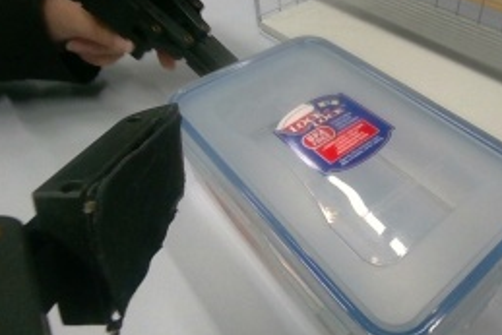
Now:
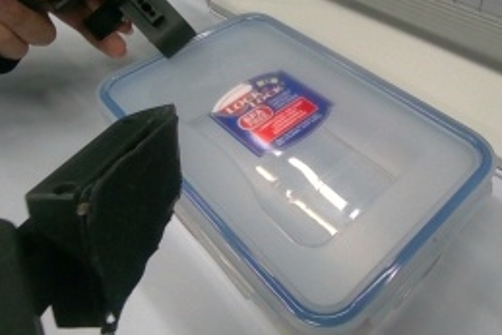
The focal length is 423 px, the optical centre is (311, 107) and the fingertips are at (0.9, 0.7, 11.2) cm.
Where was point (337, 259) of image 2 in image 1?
[403, 281]
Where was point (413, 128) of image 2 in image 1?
[473, 157]
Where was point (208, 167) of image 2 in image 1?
[273, 181]
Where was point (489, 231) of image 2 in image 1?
out of view
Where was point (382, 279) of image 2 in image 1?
[448, 304]
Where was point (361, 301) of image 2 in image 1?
[427, 324]
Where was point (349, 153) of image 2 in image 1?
[408, 179]
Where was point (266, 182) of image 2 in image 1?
[331, 200]
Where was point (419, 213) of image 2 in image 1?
[486, 242]
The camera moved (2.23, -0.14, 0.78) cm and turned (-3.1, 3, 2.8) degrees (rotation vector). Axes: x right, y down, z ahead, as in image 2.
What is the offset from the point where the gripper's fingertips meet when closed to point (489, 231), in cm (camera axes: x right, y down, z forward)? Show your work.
Match in image 1: out of view, so can't triangulate
Estimated depth ≈ 24.0 cm
Right of the camera = (x - centre x) × depth / focal length = (489 - 311) × 24.0 / 423 = 10.1 cm
Down from the camera = (y - centre y) × depth / focal length = (231 - 107) × 24.0 / 423 = 7.0 cm
Offset = (right, down, depth) - fingertips = (10.1, 7.0, 24.0) - (0.9, 0.7, 11.2) = (9.2, 6.3, 12.8) cm
Between the fingers? no
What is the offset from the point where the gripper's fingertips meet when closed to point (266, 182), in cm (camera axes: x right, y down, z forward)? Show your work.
Match in image 1: (331, 200)
Lens distortion: small
With the camera's turn undone = (331, 200) rotated by (3.1, -3, -2.8) degrees = (313, 176)
Shift in x = 313 - 266 = 47 px
Pixels from centre = 313 - 311 = 2 px
Depth = (focal length × move right - pixels from centre × move ahead) / shift = (423 × 2.23 - 2 × 0.78) / 47 = (943.29 - 1.56) / 47 = 941.73 / 47 = 20.0 cm
Right of the camera = (x - centre x) × depth / focal length = (266 - 311) × 20.0 / 423 = -2.1 cm
Down from the camera = (y - centre y) × depth / focal length = (182 - 107) × 20.0 / 423 = 3.5 cm
Offset = (right, down, depth) - fingertips = (-2.1, 3.5, 20.0) - (0.9, 0.7, 11.2) = (-3.0, 2.8, 8.8) cm
Between the fingers? no
